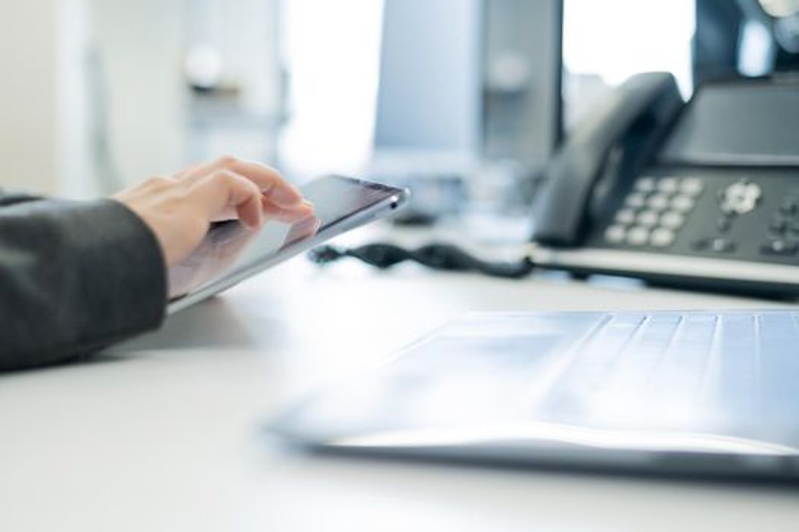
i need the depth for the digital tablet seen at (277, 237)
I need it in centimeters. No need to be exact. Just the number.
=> 110
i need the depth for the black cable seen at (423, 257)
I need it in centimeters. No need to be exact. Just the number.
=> 143
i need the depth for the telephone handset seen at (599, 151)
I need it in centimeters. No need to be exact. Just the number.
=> 139
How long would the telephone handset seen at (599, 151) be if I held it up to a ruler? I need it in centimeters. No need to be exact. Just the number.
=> 20
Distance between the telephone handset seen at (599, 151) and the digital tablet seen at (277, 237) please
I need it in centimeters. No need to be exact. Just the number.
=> 41
